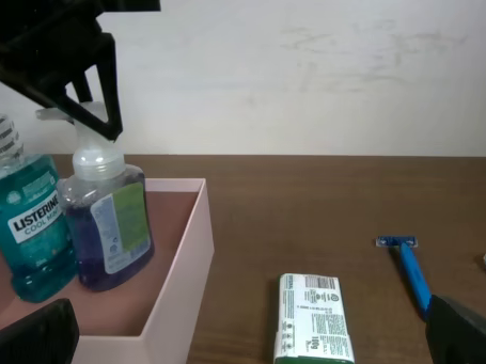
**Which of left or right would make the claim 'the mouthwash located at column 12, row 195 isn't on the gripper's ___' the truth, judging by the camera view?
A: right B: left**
A

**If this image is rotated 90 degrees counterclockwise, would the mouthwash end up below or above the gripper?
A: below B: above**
A

